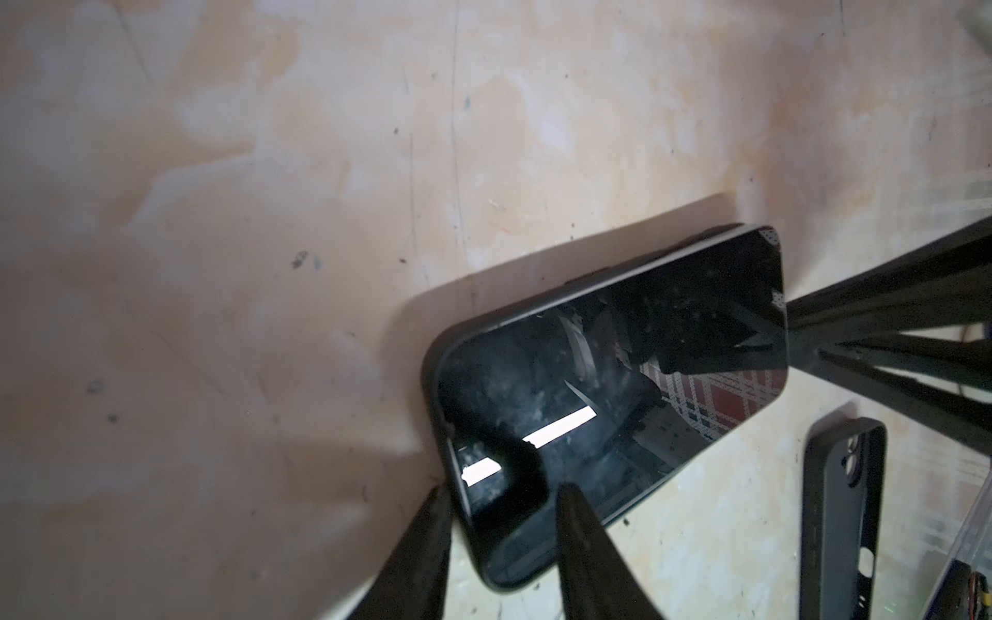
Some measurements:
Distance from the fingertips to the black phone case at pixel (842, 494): 25 centimeters.
